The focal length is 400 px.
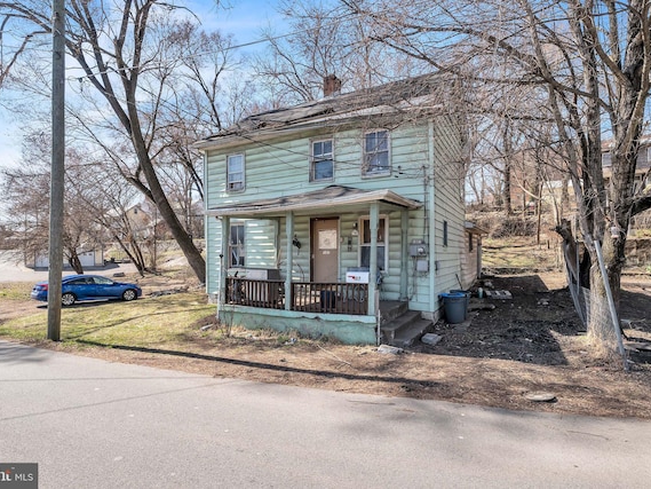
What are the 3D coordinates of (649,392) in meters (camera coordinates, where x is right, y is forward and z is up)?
(4.18, 5.15, -1.91)

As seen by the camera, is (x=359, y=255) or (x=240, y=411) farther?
(x=359, y=255)

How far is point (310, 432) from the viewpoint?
4.00 meters

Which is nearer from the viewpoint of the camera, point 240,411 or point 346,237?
point 240,411

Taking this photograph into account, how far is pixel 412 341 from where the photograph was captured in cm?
803

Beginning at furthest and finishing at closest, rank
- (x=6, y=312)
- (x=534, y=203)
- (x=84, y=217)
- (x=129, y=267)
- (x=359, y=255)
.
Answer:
(x=129, y=267) → (x=534, y=203) → (x=84, y=217) → (x=6, y=312) → (x=359, y=255)

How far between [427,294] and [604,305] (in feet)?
11.8

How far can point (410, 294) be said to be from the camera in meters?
9.86

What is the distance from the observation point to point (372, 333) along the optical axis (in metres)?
7.93

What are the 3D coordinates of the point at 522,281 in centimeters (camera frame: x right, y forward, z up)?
(841, 1701, -156)

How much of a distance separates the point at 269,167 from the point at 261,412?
857 cm

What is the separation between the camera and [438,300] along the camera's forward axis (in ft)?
33.4

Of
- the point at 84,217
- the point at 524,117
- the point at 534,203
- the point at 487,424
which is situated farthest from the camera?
the point at 534,203

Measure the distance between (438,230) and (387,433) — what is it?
6.98 m

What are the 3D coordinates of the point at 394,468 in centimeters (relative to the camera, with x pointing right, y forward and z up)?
(56, 326, -184)

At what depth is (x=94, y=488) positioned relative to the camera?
2.93 meters

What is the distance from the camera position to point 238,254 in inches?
509

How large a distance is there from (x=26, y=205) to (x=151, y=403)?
2259 cm

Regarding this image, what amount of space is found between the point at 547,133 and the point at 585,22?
7.37 ft

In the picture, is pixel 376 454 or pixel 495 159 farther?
pixel 495 159

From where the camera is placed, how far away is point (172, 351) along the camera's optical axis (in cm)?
793

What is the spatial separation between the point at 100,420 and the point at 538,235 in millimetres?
26142

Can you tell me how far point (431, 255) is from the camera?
31.2 ft
